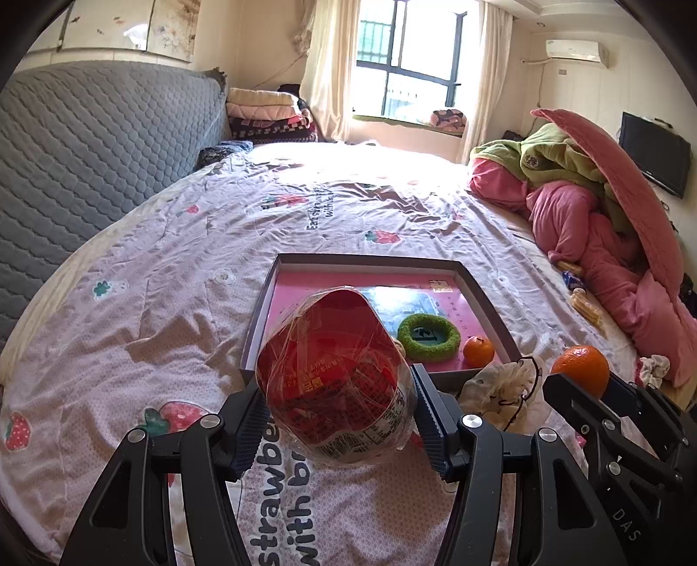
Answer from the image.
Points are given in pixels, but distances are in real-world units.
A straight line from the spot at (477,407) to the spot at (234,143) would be 1691 millimetres long.
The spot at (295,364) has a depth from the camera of 75 millimetres.
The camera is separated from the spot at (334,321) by 79 millimetres.
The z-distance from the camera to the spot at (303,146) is 1365 millimetres.
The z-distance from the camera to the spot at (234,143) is 1308 millimetres.
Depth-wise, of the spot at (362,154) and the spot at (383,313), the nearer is the spot at (383,313).
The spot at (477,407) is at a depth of 216 millimetres.
